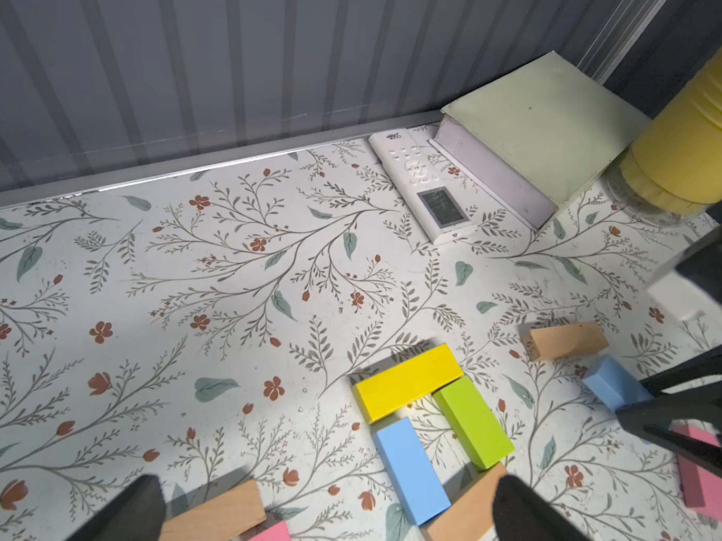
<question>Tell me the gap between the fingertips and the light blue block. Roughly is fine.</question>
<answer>11 inches.</answer>
